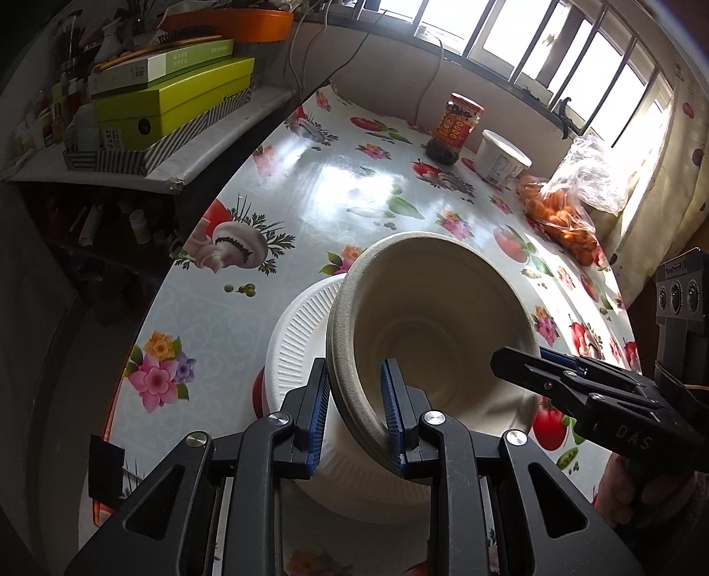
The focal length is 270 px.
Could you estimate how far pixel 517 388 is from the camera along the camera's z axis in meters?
0.136

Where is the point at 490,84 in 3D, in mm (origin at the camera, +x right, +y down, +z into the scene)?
(345, -535, 461)

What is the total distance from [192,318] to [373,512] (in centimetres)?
17.6

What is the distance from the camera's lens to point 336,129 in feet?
1.336

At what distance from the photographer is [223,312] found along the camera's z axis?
0.614 feet

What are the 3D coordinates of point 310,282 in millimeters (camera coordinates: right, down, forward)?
(-35, -12, 222)

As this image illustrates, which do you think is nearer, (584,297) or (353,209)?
(353,209)

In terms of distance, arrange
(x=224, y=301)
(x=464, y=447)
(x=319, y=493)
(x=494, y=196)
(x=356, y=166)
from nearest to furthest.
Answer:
1. (x=464, y=447)
2. (x=319, y=493)
3. (x=224, y=301)
4. (x=356, y=166)
5. (x=494, y=196)

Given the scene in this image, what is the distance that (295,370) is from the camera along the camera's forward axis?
151mm

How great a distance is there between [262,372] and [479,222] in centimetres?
34.4

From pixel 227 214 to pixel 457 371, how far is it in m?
0.235

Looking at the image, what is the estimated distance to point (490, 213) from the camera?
386 mm

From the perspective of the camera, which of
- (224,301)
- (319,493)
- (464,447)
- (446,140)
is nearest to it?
(464,447)

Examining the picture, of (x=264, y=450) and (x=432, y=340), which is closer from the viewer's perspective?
(x=264, y=450)

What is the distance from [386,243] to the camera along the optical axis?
0.449ft

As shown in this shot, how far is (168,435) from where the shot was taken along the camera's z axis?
0.129 metres

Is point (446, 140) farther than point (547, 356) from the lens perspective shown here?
Yes

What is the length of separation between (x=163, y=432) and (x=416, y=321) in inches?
7.24

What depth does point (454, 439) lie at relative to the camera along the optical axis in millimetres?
68

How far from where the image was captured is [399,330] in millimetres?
167

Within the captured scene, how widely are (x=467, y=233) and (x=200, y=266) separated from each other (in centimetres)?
31.0

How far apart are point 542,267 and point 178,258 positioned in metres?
0.471

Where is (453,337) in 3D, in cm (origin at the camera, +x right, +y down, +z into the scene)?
(6.9, 2.8, 17.6)
